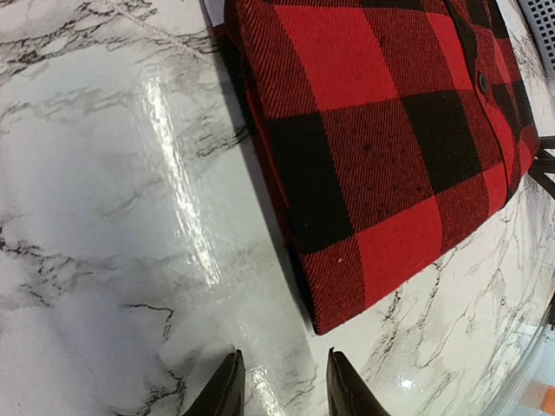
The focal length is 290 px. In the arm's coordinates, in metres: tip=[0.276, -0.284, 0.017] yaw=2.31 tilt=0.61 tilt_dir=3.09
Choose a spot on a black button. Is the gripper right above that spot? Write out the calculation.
Black button: pixel (482, 80)
Where the gripper would land: (273, 353)
Offset right in the image ~ 0.114 m
Offset up in the image ~ 0.123 m
Image right, in the arm's axes = (cos(yaw), sin(yaw)) = (cos(2.31), sin(2.31)) = (-0.674, 0.739)
Image up, in the arm's axes = (-sin(yaw), cos(yaw)) = (-0.739, -0.674)
Move = offset right * image right + offset up * image up = 0.114 * (-0.674, 0.739) + 0.123 * (-0.739, -0.674) = (-0.168, 0.001) m
Goal = tip + move = (0.276, -0.284) + (-0.168, 0.001) = (0.108, -0.283) m
Length of the move = sqrt((-0.168)**2 + 0.001**2) = 0.168 m
Lined up (within 0.02 m)? 0.168 >= 0.02, so no
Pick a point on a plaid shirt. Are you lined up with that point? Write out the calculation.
Plaid shirt: pixel (390, 114)
Where the gripper would land: (273, 353)
Offset right in the image ~ 0.038 m
Offset up in the image ~ 0.088 m
Image right, in the arm's axes = (cos(yaw), sin(yaw)) = (cos(2.31), sin(2.31)) = (-0.674, 0.739)
Image up, in the arm's axes = (-sin(yaw), cos(yaw)) = (-0.739, -0.674)
Move = offset right * image right + offset up * image up = 0.038 * (-0.674, 0.739) + 0.088 * (-0.739, -0.674) = (-0.091, -0.031) m
Goal = tip + move = (0.276, -0.284) + (-0.091, -0.031) = (0.185, -0.315) m
Length of the move = sqrt((-0.091)**2 + (-0.031)**2) = 0.096 m
Lined up (within 0.02 m)? 0.096 >= 0.02, so no
